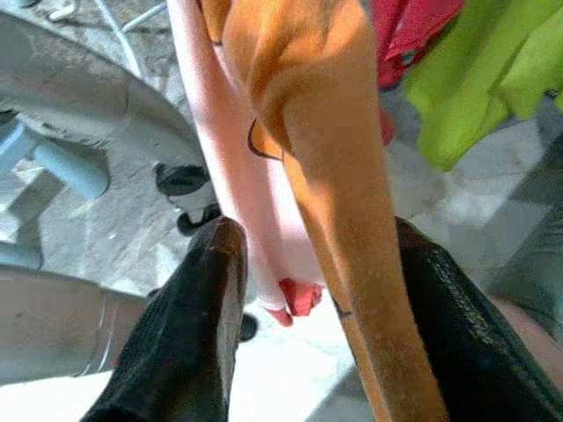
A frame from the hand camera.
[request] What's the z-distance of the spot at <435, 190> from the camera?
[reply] ~84.1 cm
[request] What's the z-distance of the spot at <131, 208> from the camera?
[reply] ~99.2 cm
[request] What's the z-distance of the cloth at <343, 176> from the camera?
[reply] ~6.2 cm
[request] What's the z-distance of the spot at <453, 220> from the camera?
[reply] ~81.6 cm
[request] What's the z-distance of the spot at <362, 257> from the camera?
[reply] ~6.1 cm
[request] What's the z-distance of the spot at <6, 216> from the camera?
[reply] ~104.1 cm
